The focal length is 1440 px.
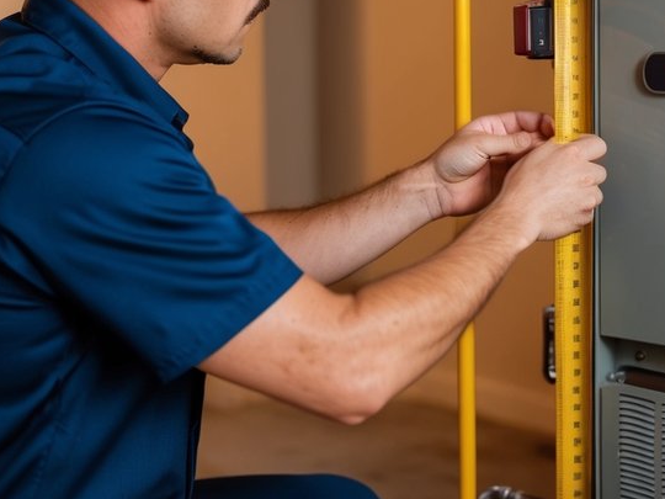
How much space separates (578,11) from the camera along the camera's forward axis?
216cm

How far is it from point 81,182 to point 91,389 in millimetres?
266

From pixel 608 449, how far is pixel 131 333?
3.15ft

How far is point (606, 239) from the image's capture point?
2118 mm

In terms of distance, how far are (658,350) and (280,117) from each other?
2622 millimetres

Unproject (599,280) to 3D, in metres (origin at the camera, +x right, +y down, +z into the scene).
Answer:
(0.40, 0.05, 2.15)

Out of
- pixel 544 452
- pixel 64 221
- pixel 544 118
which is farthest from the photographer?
pixel 544 452

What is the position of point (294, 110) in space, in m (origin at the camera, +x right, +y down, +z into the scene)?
(-0.12, -0.45, 4.67)

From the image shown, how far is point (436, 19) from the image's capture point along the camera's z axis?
14.0 feet

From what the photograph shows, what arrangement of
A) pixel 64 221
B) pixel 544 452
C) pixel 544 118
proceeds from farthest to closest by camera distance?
pixel 544 452 > pixel 544 118 > pixel 64 221

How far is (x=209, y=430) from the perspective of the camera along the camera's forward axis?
13.7ft

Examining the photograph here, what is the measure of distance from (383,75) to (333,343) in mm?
3041

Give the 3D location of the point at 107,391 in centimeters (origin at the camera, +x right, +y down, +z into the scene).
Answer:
(-25, 15, 165)

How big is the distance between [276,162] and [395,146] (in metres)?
0.40

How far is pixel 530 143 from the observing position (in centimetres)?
206

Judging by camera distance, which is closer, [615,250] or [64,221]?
[64,221]

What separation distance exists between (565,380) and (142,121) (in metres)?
0.97

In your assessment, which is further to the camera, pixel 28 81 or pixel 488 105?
pixel 488 105

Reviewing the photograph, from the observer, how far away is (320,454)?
3854 mm

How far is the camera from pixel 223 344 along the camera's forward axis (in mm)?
1504

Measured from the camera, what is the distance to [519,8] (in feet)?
7.14

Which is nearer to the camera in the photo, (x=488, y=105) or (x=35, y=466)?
(x=35, y=466)

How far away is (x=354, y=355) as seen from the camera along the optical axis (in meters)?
1.55
